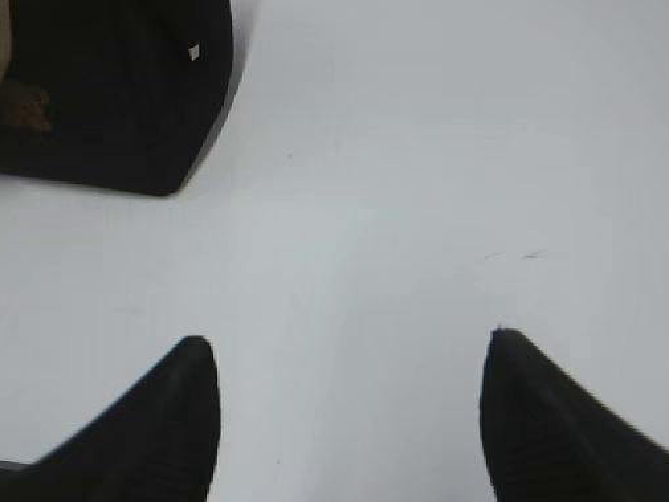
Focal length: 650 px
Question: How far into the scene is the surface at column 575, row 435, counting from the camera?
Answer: Around 8.3cm.

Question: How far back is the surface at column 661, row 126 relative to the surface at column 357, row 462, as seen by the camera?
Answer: Around 12.8cm.

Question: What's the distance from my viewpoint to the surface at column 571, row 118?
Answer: Around 45.6cm.

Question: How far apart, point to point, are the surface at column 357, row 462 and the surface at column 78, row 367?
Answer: Around 15.6cm.

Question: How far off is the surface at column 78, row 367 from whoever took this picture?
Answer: Around 35.4cm.

